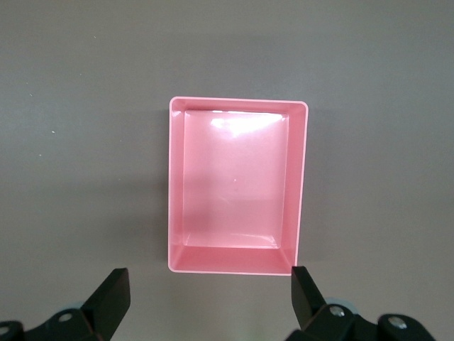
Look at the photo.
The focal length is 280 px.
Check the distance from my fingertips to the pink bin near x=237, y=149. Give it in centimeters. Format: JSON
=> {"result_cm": 43.3}
